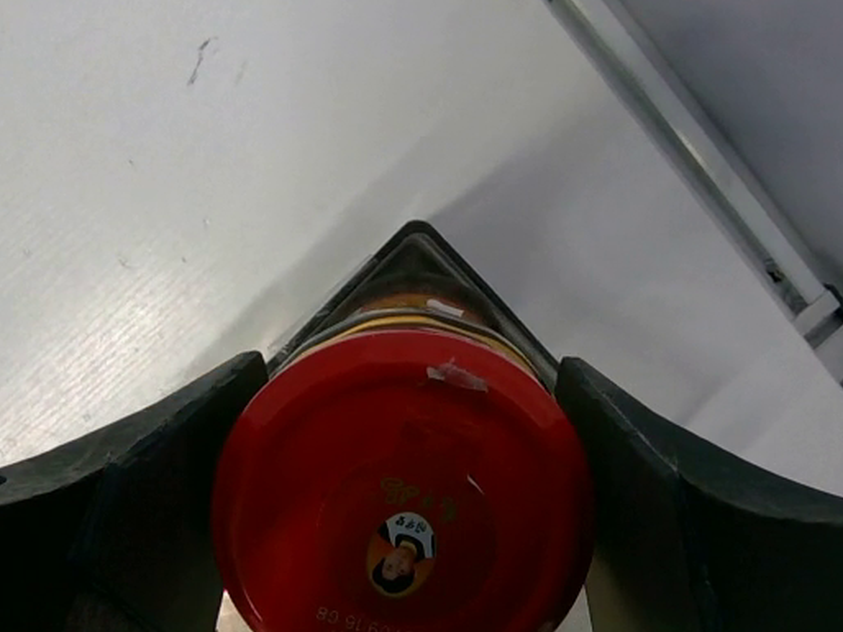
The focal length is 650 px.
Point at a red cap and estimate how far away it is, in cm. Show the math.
Pixel: (404, 494)
Opposite edges: (214, 508), (591, 508)
Apparent span = 591 − 214 = 377 px
Real span ≈ 6.3 cm
Distance = focal length × real span ÷ apparent span = 650 × 6.3 ÷ 377 = 10.9 cm
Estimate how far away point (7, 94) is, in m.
0.245
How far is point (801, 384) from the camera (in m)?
0.281
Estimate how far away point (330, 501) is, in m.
0.105
